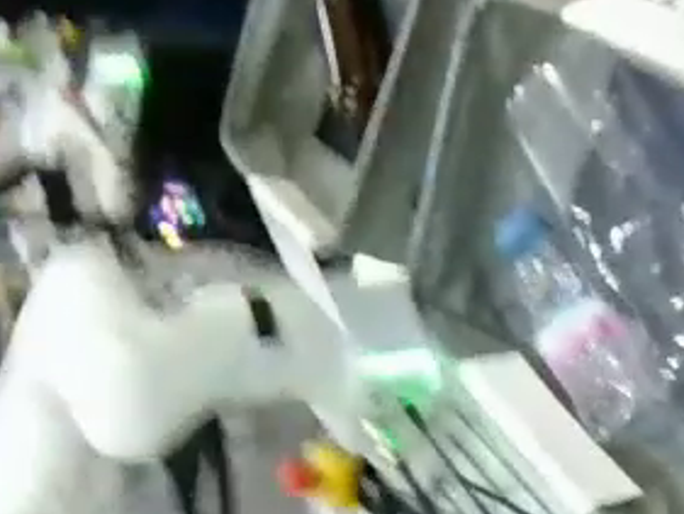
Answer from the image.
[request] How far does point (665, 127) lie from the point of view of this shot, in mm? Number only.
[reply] 488
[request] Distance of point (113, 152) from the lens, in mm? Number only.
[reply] 1917
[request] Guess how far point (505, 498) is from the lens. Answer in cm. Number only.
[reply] 82.8
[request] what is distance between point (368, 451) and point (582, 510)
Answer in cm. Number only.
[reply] 55.6
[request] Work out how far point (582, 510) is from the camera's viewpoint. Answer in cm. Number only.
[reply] 42.9
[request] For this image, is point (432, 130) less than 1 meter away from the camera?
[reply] Yes.
